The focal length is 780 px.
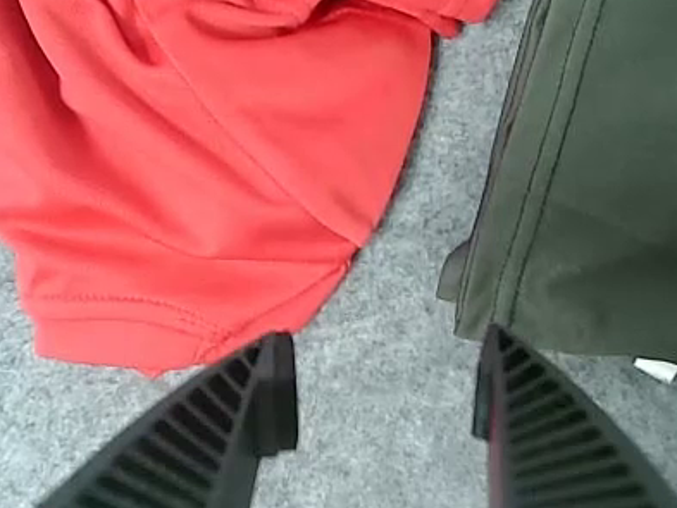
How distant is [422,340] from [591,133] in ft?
0.30

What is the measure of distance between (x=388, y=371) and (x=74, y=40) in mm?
152

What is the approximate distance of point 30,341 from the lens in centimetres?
29.8

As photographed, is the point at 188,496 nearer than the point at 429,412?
Yes

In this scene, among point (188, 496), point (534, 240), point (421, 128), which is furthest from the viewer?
point (421, 128)

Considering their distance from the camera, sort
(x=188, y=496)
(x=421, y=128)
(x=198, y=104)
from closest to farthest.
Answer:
(x=188, y=496) < (x=198, y=104) < (x=421, y=128)

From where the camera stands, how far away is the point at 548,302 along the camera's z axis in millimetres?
260

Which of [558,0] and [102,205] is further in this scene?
[558,0]

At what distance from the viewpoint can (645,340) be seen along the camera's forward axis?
10.16 inches

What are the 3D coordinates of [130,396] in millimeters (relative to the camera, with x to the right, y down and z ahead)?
(-78, 53, 292)

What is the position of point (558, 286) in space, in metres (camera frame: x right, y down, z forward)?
(0.073, 0.011, 0.259)

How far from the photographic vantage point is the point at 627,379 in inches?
10.79

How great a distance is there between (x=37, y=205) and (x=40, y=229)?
0.01 m

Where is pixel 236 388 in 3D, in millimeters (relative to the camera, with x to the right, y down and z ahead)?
(-15, 20, 116)

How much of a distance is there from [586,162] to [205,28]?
13.2cm

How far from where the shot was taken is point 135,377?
293 mm

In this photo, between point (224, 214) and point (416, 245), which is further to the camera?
point (416, 245)

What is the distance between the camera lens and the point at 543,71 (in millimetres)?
267

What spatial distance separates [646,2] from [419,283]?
12.8 cm

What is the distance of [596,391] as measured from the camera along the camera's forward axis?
0.902 ft

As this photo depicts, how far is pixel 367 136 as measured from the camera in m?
0.26

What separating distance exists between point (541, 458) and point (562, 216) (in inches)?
6.73

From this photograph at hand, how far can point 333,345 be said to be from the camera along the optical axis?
0.28 meters
